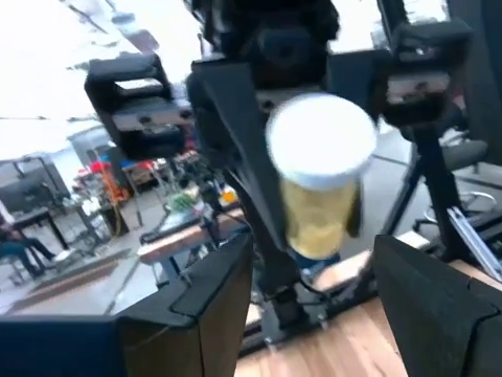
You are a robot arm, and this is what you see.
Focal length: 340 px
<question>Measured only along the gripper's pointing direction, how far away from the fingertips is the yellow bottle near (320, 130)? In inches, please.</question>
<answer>0.5in</answer>
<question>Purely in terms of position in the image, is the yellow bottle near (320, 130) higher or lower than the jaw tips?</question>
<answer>higher</answer>
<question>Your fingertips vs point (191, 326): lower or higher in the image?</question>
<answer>higher</answer>
